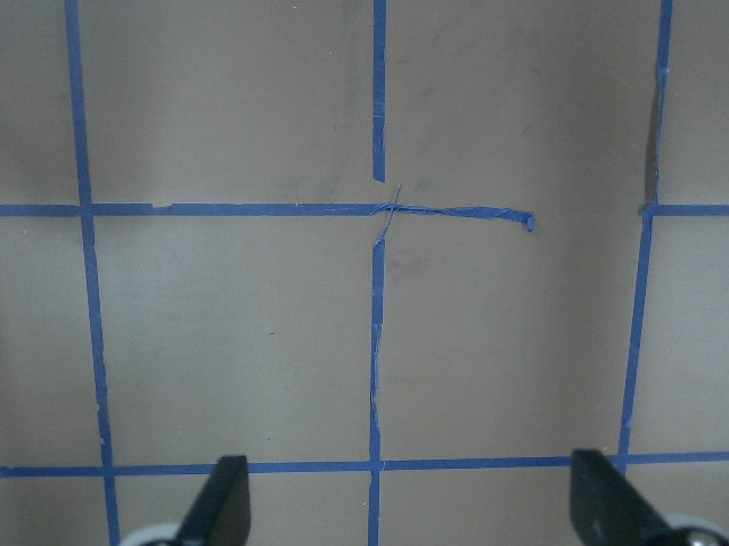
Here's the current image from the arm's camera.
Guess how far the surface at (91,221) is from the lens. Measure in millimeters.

441 millimeters

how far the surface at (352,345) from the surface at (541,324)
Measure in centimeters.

17.1 centimeters

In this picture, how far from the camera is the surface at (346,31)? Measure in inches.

16.7 inches

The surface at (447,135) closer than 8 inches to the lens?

no

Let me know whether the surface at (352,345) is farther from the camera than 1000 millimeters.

no

